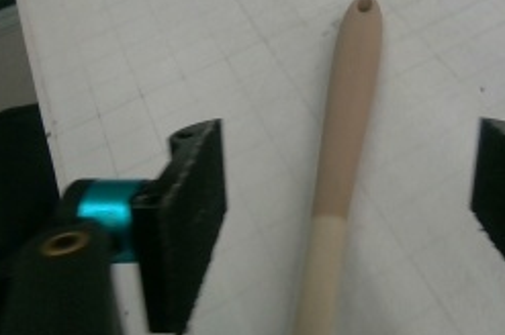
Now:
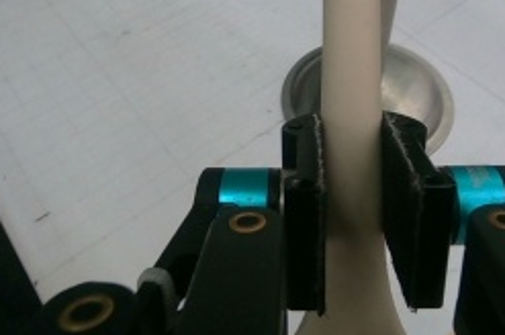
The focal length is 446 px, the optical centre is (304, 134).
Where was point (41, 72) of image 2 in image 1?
[197, 84]
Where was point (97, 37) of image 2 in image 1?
[288, 26]
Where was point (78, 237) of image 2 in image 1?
out of view
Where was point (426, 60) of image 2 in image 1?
out of view
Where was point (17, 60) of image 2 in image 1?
[160, 56]
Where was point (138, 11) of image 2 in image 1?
out of view
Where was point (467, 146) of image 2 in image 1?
out of view
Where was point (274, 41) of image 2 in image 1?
out of view
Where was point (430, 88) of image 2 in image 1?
out of view
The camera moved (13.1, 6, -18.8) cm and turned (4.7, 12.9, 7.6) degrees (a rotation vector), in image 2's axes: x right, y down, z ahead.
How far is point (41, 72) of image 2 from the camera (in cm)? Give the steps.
In image 1: (197, 84)
Lens distortion: small
Without the rotation = (197, 84) rotated by (-4.7, -12.9, -7.6) degrees = (80, 141)
Disparity in y = 141 − 72 = 69 px
Pixels from centre = 141 − 134 = 7 px
Depth = (focal length × move down − pixels from centre × move ahead) / disparity = (446 × 6 − 7 × (-18.8)) / 69 = (2676 − (-131.6)) / 69 = 2807.6 / 69 = 40.7 cm
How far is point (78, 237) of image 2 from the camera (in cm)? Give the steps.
In image 1: out of view, so can't triangulate
Estimated depth ≈ 31.0 cm
